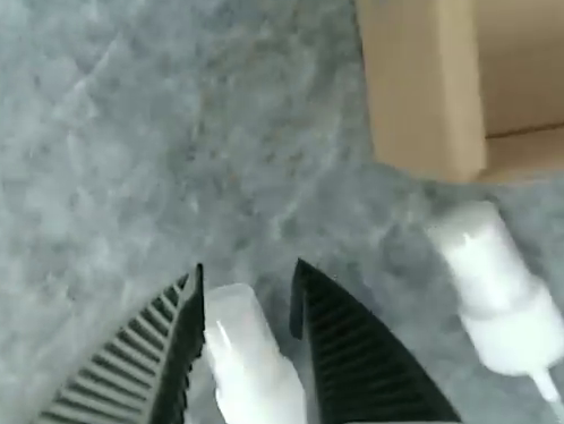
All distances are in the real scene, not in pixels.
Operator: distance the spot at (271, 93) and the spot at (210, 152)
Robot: 2.2cm.
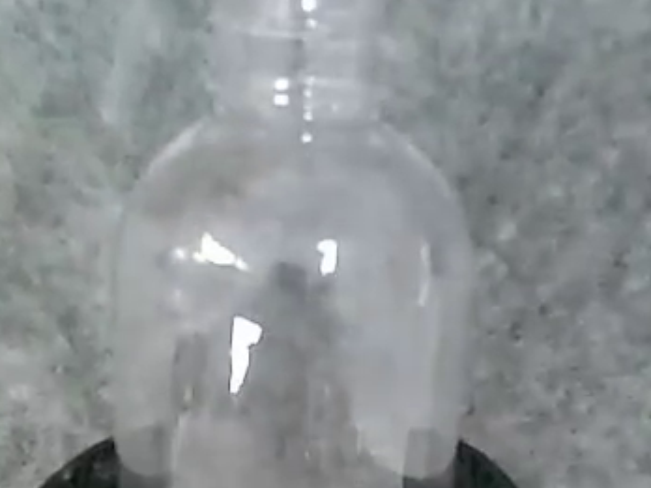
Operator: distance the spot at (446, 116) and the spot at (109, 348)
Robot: 5.9cm.
